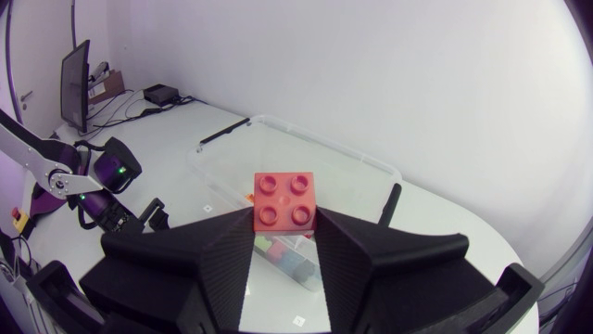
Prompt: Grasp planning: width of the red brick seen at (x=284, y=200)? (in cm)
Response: around 2.9 centimeters

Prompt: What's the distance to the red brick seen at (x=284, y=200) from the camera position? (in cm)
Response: around 9.8 centimeters

